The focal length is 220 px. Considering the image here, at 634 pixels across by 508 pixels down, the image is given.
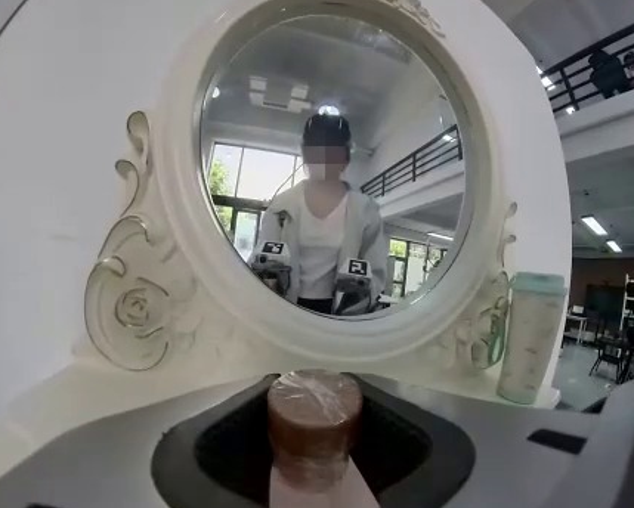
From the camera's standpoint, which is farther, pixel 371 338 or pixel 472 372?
pixel 472 372

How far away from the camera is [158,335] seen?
0.676ft

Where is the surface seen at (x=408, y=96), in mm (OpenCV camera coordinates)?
(158, -273, 330)

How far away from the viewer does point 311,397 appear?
0.08 meters

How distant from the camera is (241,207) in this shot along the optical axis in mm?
260

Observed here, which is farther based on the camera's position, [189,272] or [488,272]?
[488,272]

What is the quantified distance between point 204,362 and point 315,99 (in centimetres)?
37.9

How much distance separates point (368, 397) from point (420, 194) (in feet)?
1.05

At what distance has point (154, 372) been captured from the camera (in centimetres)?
20.3

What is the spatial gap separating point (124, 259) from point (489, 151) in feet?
1.84

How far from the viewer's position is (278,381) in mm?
90

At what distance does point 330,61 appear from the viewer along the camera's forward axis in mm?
300

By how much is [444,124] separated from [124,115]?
1.584ft

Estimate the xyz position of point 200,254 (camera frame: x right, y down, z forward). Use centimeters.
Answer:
(-12.1, 0.0, 21.6)

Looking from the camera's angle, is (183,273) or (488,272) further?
(488,272)

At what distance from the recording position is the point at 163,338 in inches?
8.19

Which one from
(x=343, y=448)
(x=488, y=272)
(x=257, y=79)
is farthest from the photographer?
(x=488, y=272)

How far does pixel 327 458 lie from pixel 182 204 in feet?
0.81

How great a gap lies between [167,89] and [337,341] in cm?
36.7

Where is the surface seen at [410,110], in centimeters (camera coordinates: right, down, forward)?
(15.7, -24.5, 32.9)

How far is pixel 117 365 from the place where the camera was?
0.617 feet

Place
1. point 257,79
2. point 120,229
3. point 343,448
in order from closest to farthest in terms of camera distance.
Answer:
point 343,448, point 120,229, point 257,79

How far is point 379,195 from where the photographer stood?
12.14 inches
